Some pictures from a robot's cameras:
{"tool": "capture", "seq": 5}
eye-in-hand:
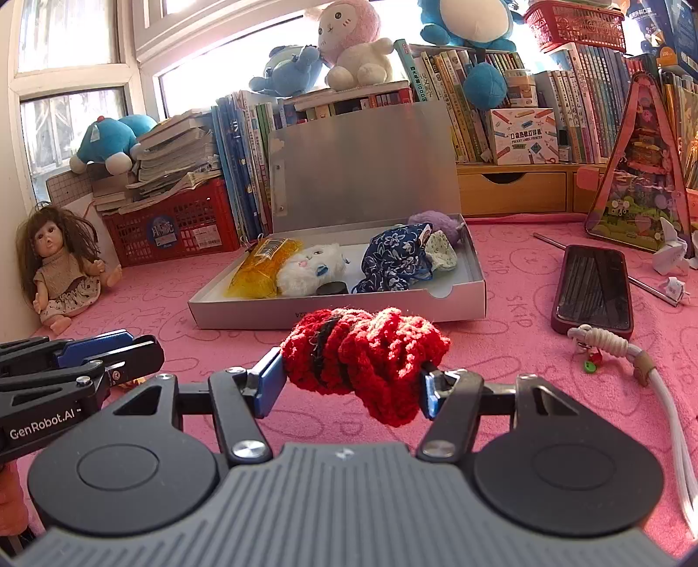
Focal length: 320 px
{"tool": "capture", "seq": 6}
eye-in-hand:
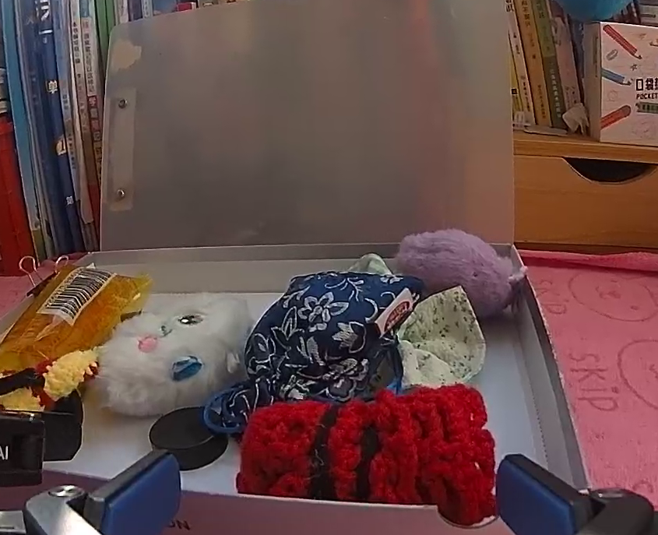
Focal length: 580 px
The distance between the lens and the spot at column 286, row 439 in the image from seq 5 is 7.5 inches.
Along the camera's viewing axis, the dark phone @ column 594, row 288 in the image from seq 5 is 9.6 inches out.
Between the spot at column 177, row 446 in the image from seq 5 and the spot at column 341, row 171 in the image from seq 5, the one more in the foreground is the spot at column 177, row 446 in the image from seq 5.
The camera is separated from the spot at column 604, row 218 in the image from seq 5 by 13.7 inches.
